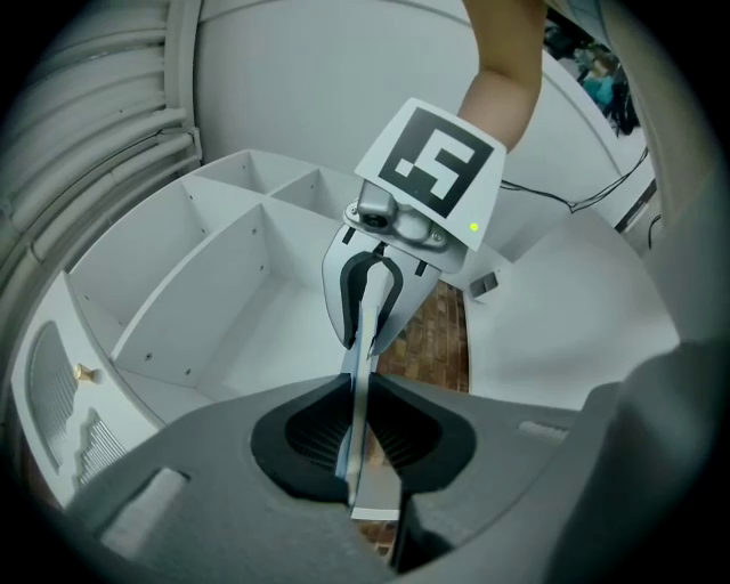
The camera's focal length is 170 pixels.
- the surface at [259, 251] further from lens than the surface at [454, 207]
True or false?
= true
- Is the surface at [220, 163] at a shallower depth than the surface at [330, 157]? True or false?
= true
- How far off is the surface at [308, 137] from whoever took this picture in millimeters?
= 679
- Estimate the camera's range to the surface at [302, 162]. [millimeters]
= 507
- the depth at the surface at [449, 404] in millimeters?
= 58
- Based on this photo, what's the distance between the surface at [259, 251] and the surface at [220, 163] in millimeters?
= 378
